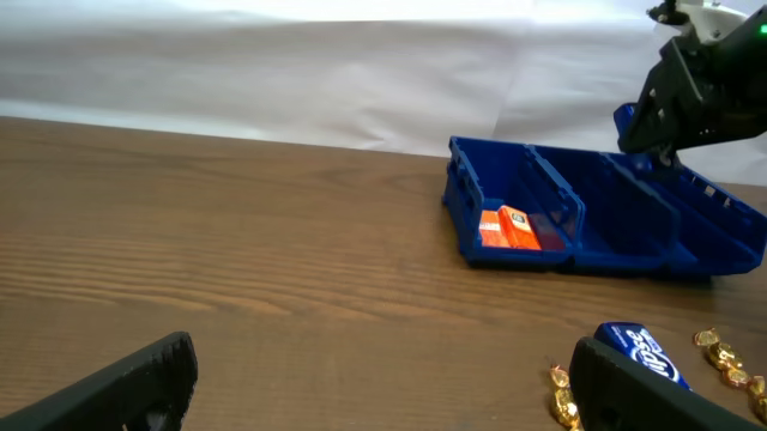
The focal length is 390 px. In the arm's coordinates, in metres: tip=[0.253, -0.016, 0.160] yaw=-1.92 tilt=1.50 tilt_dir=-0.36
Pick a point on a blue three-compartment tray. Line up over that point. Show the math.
Blue three-compartment tray: pixel (623, 259)
Going straight down, the gripper lands: below the image
Gap right in the image ≈ 0.250 m
Gap up in the image ≈ 0.262 m
Image right, in the arm's axes = (cos(yaw), sin(yaw)) = (cos(-1.92), sin(-1.92)) = (-0.342, -0.940)
Image up, in the arm's axes = (-sin(yaw), cos(yaw)) = (0.940, -0.342)
Move = gap right × image right + gap up × image up = 0.250 × (-0.342, -0.940) + 0.262 × (0.940, -0.342) = (0.161, -0.325) m
Goal = tip + move = (0.253, -0.016) + (0.161, -0.325) = (0.414, -0.341) m
Length of the move = √(0.161² + (-0.325)²) = 0.363 m
Lined up already (within 0.02 m)? 0.363 ≥ 0.02, so no
